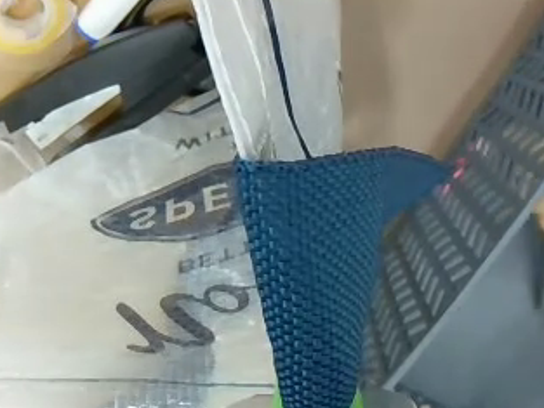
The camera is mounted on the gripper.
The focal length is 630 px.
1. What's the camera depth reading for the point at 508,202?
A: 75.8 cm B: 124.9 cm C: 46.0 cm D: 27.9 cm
D
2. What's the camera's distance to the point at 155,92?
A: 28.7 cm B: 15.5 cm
A
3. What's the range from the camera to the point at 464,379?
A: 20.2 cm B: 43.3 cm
B
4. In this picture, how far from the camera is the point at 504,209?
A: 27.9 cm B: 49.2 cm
A
